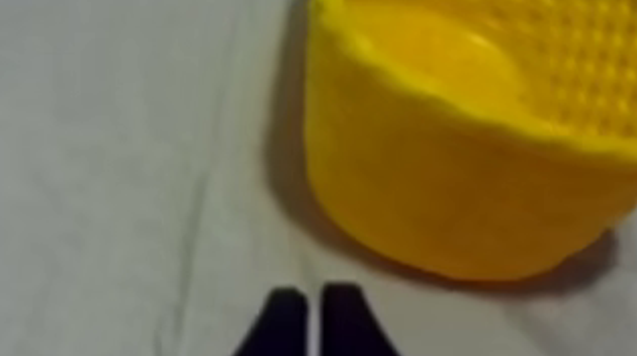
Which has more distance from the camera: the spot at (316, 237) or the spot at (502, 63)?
The spot at (502, 63).
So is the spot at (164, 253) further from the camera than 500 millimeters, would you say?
No.
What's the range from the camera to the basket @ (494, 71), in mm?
456 millimeters.
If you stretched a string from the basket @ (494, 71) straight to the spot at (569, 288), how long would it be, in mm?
153 millimeters.
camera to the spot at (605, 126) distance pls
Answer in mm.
384 millimeters.
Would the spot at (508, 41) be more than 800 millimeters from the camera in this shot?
No.
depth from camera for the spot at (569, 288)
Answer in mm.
357 millimeters.
